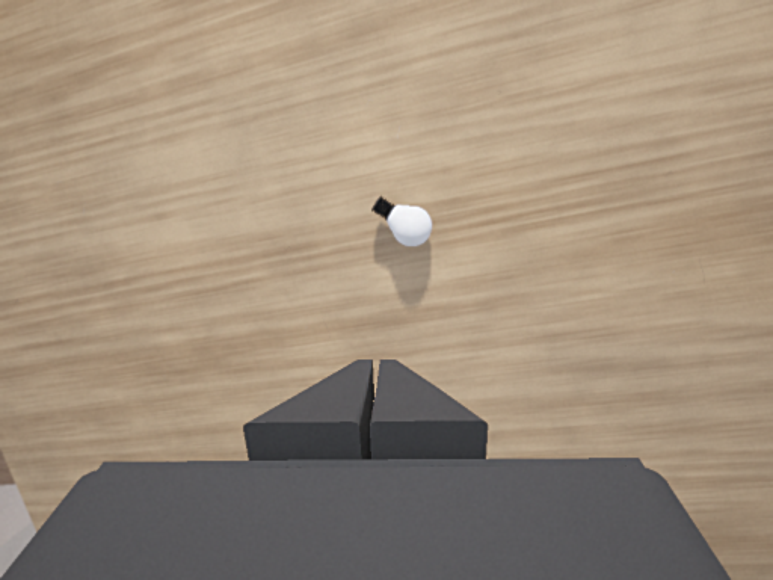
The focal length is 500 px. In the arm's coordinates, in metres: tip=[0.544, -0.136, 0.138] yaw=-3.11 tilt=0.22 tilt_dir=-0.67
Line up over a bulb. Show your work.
Bulb: at (405, 222)
Spot straight below the gripper: (437, 256)
Offset right in the picture ≈ -0.019 m
Offset up in the picture ≈ 0.030 m
Picture right, in the arm's axes = (cos(yaw), sin(yaw)) = (cos(-3.11), sin(-3.11)) = (-1.000, -0.032)
Picture up, in the arm's axes = (-sin(yaw), cos(yaw)) = (0.032, -1.000)
Move = offset right · picture right + offset up · picture up = -0.019 · (-1.000, -0.032) + 0.030 · (0.032, -1.000) = (0.020, -0.029) m
Target = tip + move = (0.544, -0.136) + (0.020, -0.029) = (0.564, -0.165) m
Distance to move = √(0.020² + (-0.029)²) = 0.035 m
Lined up to begin with (within 0.02 m)? 0.035 ≥ 0.02, so no
